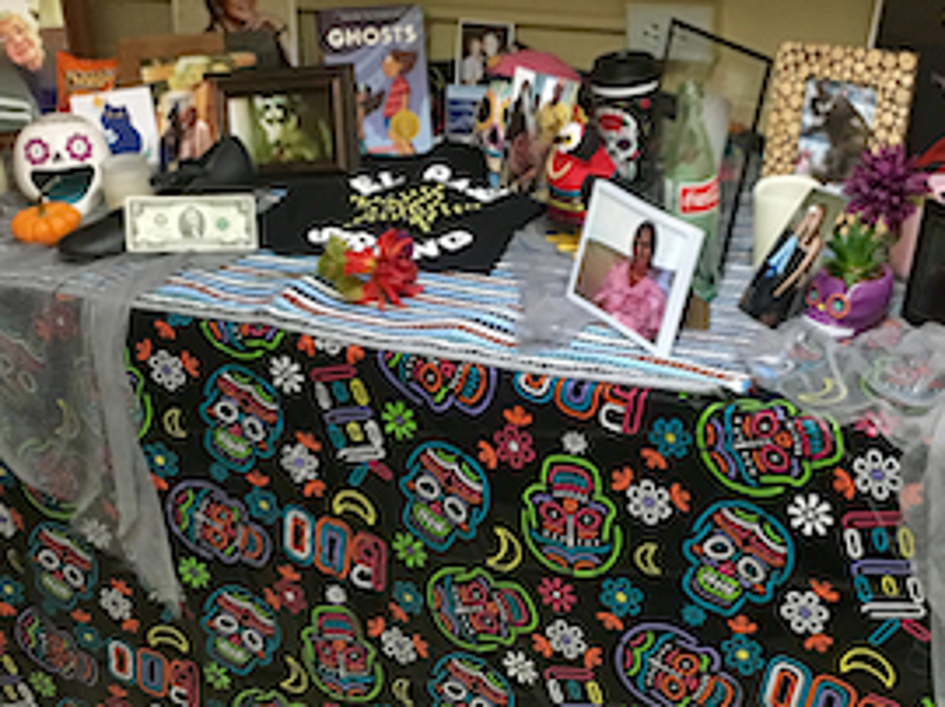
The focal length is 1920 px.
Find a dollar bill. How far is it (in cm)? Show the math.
Position in the image: (190, 225)
Edge pixels: (127, 222), (257, 225)
Span in the image = √((257 − 127)² + (225 − 222)²) = 130 px
Physical span ≈ 14.7 cm
Distance = focal length × physical span ÷ span in the image = 1920 × 14.7 ÷ 130 = 217.1 cm
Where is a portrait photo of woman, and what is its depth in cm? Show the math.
Position in the image: (635, 267)
Edge pixels: (607, 183), (659, 351)
Span in the image = √((659 − 607)² + (351 − 183)²) = 176 px
Physical span ≈ 18.1 cm
Distance = focal length × physical span ÷ span in the image = 1920 × 18.1 ÷ 176 = 197.5 cm
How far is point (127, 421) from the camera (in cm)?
214.8
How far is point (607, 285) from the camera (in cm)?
201.0
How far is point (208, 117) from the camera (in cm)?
238.5
